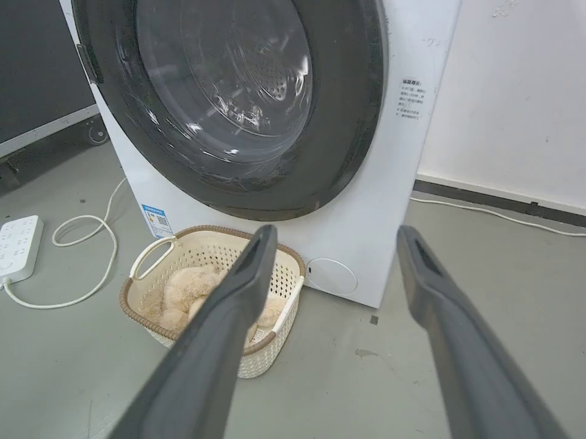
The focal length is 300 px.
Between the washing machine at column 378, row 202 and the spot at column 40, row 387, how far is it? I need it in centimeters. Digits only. 69.6
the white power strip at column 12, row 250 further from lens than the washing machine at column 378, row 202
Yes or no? yes
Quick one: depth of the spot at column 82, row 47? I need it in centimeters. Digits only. 48.0
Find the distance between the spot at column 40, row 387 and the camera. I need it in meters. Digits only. 0.582
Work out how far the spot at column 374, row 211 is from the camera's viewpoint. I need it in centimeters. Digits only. 47.8
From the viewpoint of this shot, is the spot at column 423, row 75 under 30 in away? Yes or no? yes
